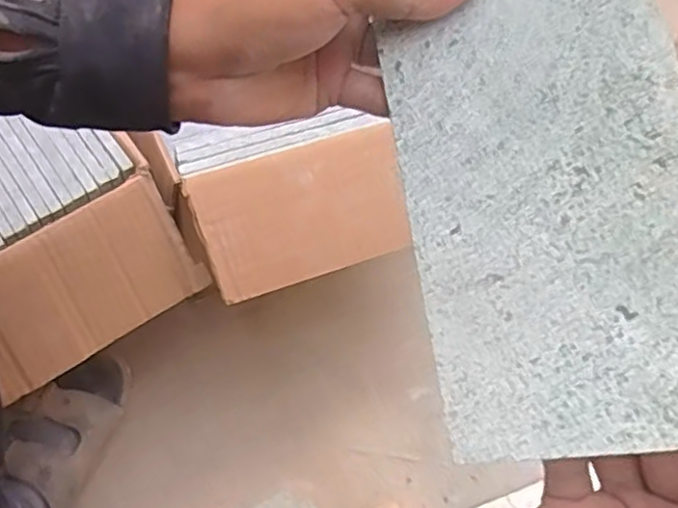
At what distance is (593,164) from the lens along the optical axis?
25.6cm

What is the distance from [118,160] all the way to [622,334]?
0.415m

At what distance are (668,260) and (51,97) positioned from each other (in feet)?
0.752

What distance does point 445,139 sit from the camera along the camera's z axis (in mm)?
270

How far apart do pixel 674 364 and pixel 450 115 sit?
11.3cm

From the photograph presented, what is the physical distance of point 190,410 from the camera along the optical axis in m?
0.670

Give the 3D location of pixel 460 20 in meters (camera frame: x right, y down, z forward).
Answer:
(0.046, -0.092, 0.275)

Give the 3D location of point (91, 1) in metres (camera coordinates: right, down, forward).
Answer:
(-0.092, -0.094, 0.238)

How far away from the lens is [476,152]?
0.872 ft

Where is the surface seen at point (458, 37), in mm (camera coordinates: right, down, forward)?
(45, -85, 274)

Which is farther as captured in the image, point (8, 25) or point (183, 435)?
point (183, 435)

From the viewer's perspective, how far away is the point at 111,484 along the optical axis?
62.6 centimetres

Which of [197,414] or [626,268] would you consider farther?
[197,414]

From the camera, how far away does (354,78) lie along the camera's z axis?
0.292 m

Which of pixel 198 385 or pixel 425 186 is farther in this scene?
pixel 198 385

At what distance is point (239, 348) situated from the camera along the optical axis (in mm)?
709

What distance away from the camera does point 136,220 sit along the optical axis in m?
0.522

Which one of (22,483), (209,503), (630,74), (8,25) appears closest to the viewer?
(8,25)

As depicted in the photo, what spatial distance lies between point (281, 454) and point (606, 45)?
507 millimetres

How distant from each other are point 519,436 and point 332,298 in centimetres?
50.7

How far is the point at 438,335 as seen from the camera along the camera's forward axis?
0.260 meters

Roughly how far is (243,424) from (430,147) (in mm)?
473

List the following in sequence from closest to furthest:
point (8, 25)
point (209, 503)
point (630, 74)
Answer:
point (8, 25) < point (630, 74) < point (209, 503)
